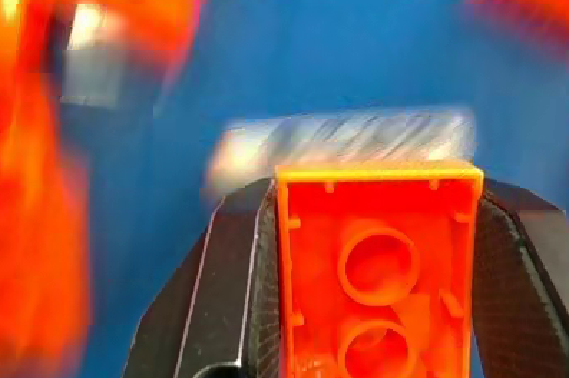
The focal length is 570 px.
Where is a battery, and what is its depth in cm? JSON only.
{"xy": [341, 135], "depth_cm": 11.4}
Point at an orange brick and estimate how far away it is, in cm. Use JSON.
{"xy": [377, 350], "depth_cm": 9.2}
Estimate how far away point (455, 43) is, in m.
0.13
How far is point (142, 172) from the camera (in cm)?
11.6
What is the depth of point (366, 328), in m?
0.09
